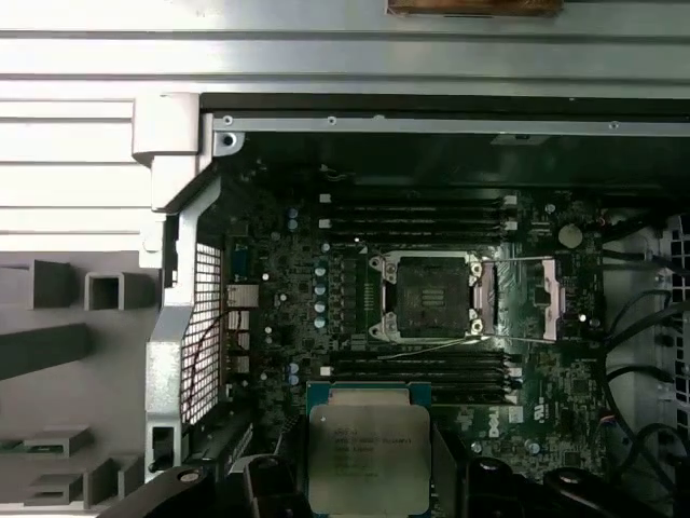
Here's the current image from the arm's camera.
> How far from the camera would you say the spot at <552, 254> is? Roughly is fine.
35 cm.
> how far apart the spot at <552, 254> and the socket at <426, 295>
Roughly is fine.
Best guess: 11 cm.
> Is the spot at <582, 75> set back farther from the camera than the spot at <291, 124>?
yes
